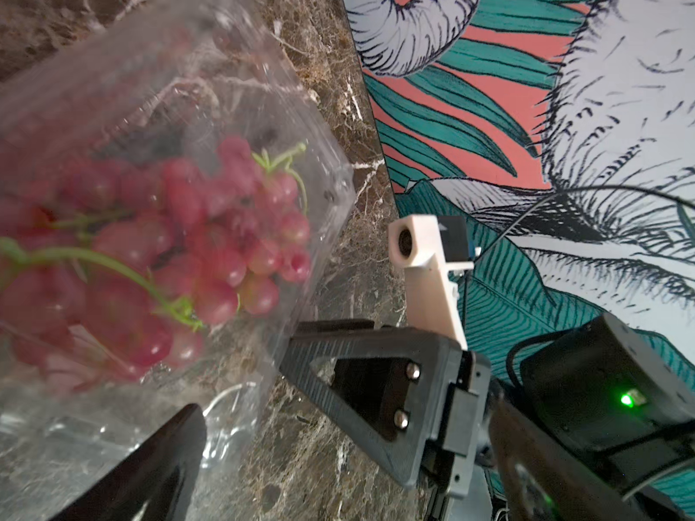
Question: Does the gap between the lens and the point at column 688, row 256 exceed 570 millimeters?
a) No b) Yes
Answer: a) No

Question: Does the gap between the lens and the point at column 377, row 72 exceed 300 millimeters?
a) No b) Yes
Answer: b) Yes

Question: Does the gap between the lens and the point at column 300, row 59 exceed 600 millimeters?
a) No b) Yes
Answer: a) No

